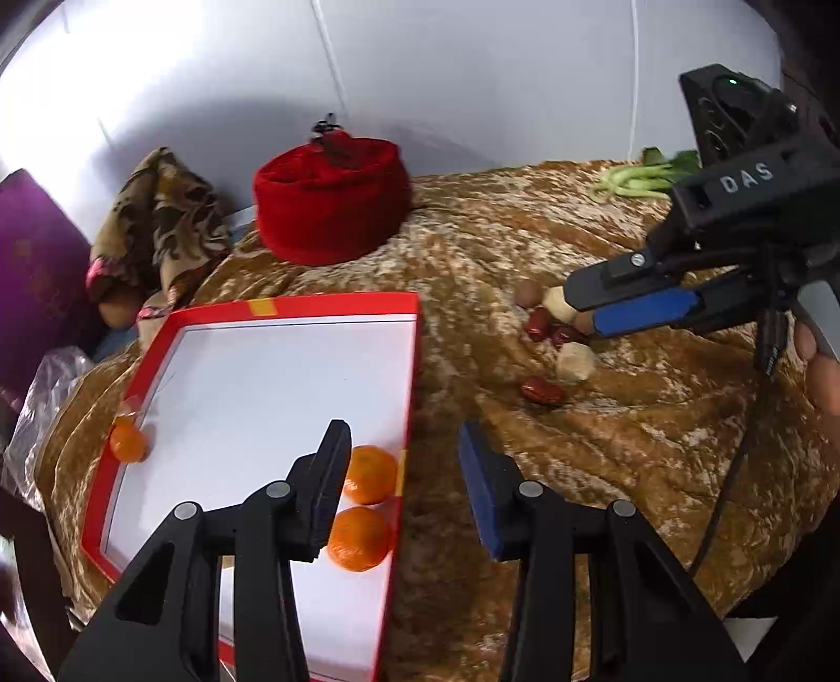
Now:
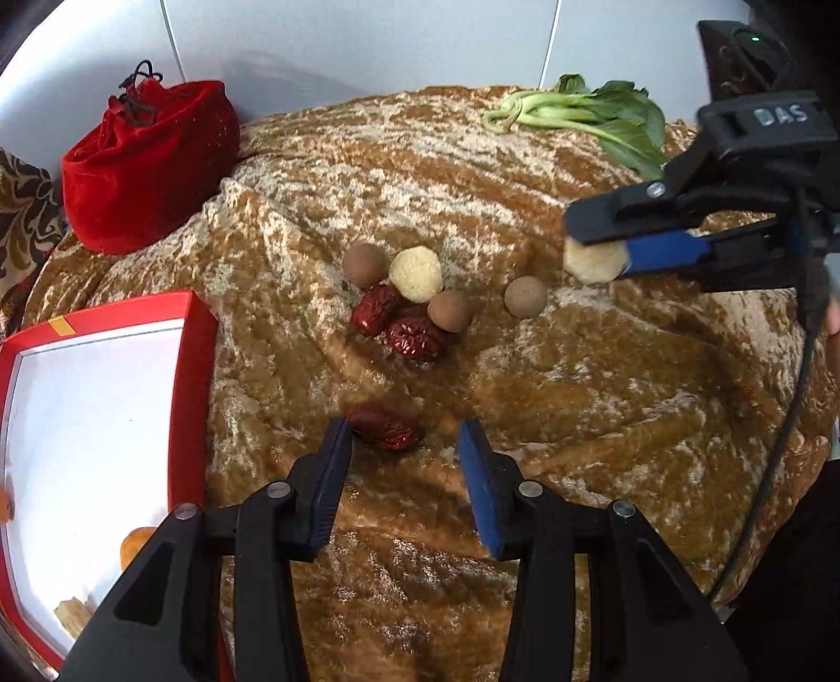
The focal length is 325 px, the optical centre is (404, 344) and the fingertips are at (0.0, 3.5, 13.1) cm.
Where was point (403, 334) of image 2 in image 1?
[561, 338]
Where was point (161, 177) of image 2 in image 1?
[366, 211]
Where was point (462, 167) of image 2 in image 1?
[581, 231]
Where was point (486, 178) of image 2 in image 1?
[597, 240]
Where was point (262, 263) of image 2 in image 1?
[453, 285]
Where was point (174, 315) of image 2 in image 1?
[402, 310]
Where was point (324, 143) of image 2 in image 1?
[483, 206]
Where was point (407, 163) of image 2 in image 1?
[545, 227]
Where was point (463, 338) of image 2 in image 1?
[591, 344]
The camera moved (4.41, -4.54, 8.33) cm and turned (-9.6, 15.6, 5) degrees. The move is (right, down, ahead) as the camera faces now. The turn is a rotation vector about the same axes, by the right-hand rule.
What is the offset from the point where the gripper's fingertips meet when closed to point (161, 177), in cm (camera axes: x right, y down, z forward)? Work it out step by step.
Same point in image 1: (366, 211)
Lens distortion: too large to triangulate
Depth by eye ~ 14.8 cm
Right of the camera ~ -16.1 cm
Down from the camera ~ -11.1 cm
Offset = (right, down, depth) - fingertips = (-16.1, -11.1, 14.8) - (0.0, 3.5, 13.1) = (-16.1, -14.6, 1.7) cm
Between the fingers? no
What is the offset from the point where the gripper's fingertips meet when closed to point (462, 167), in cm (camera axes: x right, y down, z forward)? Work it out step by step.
Same point in image 1: (581, 231)
Lens distortion: too large to triangulate
Depth by eye ~ 18.3 cm
Right of the camera ~ 3.7 cm
Down from the camera ~ -11.3 cm
Offset = (right, down, depth) - fingertips = (3.7, -11.3, 18.3) - (0.0, 3.5, 13.1) = (3.7, -14.8, 5.2) cm
Between the fingers? no
